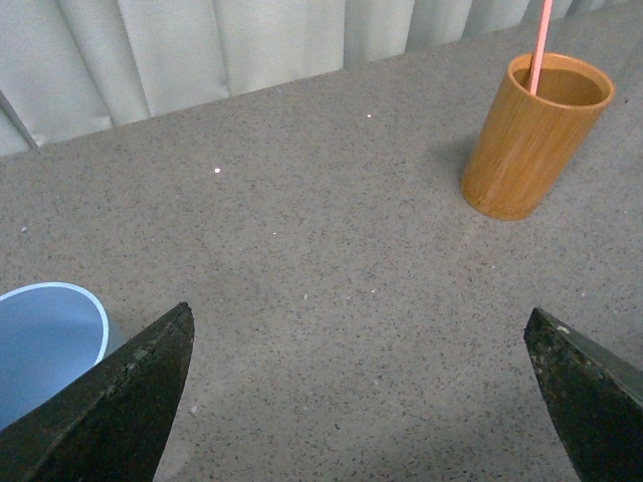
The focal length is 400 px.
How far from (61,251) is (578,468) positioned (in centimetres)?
39.5

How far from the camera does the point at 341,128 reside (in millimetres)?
478

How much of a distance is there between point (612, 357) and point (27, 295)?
0.827ft

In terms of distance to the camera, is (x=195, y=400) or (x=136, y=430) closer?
(x=136, y=430)

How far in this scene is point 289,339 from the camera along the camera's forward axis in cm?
30.9

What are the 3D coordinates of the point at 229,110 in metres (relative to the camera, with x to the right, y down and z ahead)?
(-0.112, -0.169, 0.494)

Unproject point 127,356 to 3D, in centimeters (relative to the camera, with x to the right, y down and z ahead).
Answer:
(-3.8, 2.1, 7.8)

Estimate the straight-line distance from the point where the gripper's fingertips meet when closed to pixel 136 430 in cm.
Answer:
5.5

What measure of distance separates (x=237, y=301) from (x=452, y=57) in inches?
19.34

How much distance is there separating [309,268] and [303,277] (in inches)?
0.41

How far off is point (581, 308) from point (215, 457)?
309 millimetres

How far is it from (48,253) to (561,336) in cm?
39.6

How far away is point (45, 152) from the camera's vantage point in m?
0.436

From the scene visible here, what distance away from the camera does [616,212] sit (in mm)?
401

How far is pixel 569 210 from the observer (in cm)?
40.1

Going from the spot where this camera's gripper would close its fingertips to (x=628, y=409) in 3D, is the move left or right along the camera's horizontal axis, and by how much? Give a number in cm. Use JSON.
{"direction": "right", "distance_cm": 4.4}

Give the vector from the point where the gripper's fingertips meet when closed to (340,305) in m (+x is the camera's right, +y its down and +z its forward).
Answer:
(0.006, 0.029, 0.226)

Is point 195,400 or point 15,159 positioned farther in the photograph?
point 15,159

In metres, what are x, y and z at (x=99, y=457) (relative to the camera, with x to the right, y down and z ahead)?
(-0.036, 0.034, 0.065)

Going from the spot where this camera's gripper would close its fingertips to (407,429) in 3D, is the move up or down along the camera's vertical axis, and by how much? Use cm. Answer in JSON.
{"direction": "down", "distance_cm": 10.6}

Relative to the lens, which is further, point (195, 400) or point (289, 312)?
point (289, 312)

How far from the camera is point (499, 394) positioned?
0.289m

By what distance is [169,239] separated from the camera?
0.367 metres

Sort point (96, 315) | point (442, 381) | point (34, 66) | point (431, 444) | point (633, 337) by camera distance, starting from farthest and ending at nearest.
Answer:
point (34, 66), point (633, 337), point (442, 381), point (431, 444), point (96, 315)

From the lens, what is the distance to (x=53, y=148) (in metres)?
0.440

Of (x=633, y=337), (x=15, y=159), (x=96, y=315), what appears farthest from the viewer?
(x=15, y=159)

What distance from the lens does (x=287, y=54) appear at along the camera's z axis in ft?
1.676
